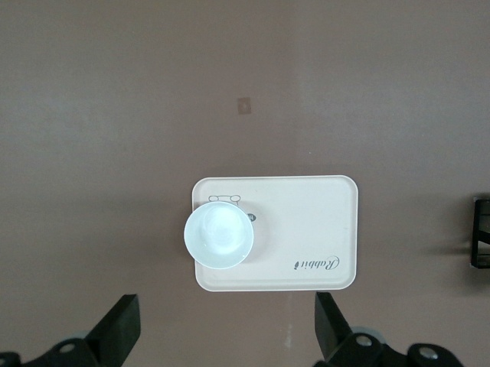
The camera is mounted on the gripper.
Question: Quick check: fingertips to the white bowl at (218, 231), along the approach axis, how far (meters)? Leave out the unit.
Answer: 0.379

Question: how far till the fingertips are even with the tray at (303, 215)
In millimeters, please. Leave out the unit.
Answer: 393

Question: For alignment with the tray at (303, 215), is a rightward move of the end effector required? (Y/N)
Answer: Y

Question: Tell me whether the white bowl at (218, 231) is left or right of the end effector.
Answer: left

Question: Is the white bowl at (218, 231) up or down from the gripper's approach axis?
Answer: down

